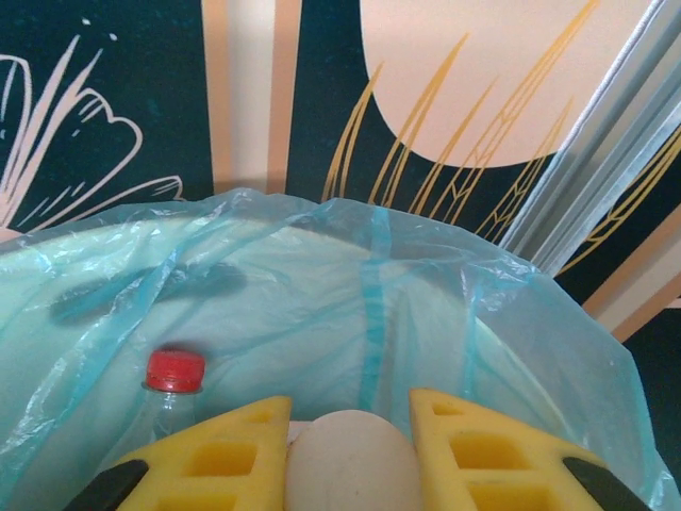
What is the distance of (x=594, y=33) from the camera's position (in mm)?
247

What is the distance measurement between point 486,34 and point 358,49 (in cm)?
7.4

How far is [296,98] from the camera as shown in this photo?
0.217 meters

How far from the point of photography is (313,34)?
0.641ft

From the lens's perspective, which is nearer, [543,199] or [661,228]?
[661,228]

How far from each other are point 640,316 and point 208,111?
0.334 m

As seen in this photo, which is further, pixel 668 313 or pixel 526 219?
pixel 526 219

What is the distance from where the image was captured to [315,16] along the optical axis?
0.190 metres

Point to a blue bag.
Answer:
(372, 287)

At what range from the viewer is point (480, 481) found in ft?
0.190

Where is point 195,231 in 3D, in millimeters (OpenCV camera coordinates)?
(-68, -13, 196)

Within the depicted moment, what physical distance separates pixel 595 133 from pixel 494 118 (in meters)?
0.086

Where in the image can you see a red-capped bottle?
[170,388]

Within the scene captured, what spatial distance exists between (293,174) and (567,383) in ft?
0.588

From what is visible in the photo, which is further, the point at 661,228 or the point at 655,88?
the point at 661,228

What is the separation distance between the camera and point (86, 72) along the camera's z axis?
0.177m

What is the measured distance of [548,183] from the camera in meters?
0.334

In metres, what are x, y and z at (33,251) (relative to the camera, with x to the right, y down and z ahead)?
(-0.120, -0.003, 0.163)

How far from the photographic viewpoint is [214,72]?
19.4 cm
